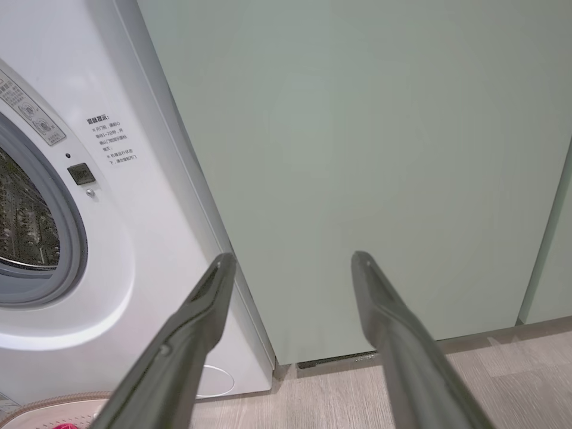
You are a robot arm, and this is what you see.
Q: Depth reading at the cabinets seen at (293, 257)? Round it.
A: About 39 cm
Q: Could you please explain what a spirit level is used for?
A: A spirit level is used to check whether a surface is perfectly horizontal or vertical.
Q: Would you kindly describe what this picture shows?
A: Two grey gripper fingers point towards a pale green panel, with a white front-loading washing machine on the left and a light wood-look floor below.
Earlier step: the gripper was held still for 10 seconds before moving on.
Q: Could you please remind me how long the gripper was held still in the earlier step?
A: 10 seconds
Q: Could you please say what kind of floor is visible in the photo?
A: Light wood-look flooring
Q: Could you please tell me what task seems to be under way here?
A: Possibly doing laundry
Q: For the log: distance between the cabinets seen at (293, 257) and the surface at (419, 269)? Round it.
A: About 18 cm
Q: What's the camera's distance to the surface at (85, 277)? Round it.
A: About 42 cm
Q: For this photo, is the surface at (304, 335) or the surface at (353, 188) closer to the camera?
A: The surface at (353, 188)
